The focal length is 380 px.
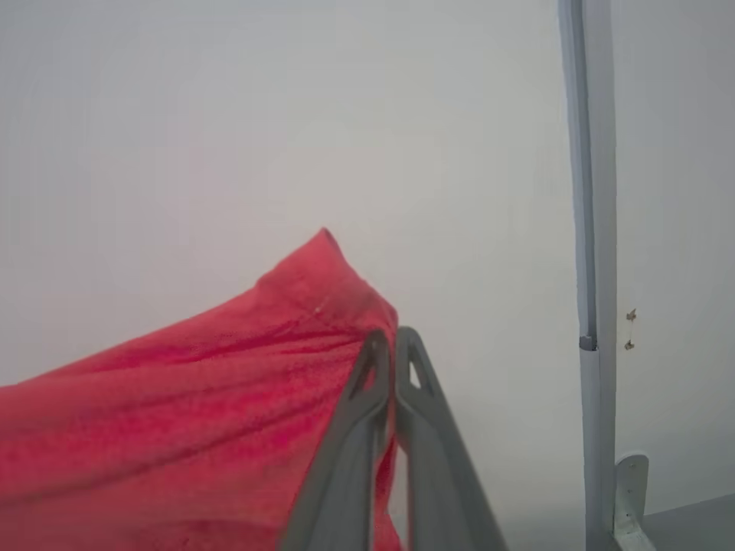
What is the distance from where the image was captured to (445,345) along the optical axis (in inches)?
13.46

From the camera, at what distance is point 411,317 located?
0.33 m

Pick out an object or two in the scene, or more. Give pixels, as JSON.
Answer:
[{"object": "garment", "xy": [148, 436]}]

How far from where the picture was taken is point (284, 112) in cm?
28.2

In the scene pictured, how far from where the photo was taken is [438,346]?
0.34 metres

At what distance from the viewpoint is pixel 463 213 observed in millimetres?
311
